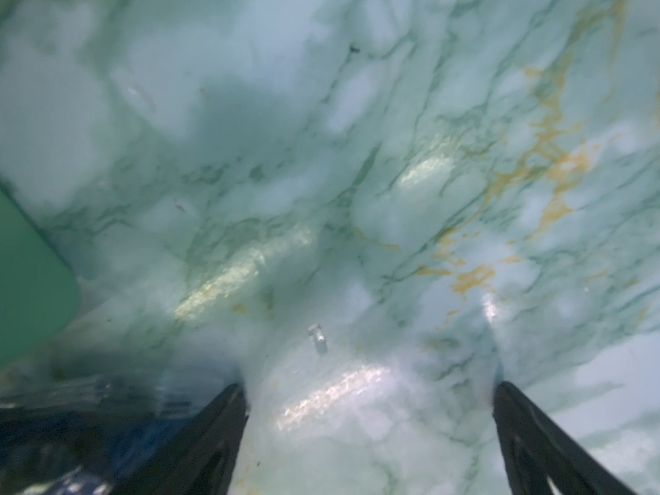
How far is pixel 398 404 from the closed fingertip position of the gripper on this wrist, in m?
0.013

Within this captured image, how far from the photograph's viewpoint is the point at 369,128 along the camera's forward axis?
7.3 cm

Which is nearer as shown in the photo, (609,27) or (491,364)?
(609,27)

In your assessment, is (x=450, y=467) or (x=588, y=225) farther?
(x=450, y=467)

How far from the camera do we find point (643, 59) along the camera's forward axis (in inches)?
2.33

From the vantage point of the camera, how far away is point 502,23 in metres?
0.062

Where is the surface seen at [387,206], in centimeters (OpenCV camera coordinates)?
(1.7, -1.1, 7.8)

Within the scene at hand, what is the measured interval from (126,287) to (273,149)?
0.206 feet

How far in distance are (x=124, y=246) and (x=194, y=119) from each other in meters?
0.043

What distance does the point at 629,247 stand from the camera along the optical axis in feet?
0.236

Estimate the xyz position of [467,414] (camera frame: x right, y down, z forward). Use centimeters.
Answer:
(4.9, 5.6, 9.5)

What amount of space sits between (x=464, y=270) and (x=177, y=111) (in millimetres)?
91

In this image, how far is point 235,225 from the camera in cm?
8.6

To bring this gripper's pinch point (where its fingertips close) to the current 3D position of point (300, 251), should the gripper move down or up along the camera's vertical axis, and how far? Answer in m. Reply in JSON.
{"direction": "up", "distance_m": 0.047}

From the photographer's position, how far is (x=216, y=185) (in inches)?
3.27

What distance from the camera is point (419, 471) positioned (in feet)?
0.343

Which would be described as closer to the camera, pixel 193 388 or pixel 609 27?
pixel 609 27

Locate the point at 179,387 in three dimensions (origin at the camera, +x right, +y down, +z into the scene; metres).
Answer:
(-0.051, 0.045, 0.105)

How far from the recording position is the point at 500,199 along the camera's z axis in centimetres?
7.3

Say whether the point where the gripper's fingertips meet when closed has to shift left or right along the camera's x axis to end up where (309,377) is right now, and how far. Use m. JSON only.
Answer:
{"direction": "left", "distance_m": 0.018}

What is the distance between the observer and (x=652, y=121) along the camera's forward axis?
0.063 metres

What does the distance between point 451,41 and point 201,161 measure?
0.238 ft

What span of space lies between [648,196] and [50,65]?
0.541ft

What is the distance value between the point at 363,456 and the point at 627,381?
9.7cm

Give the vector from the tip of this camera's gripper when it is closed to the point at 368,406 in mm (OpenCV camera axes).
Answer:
(2, 5, 4)
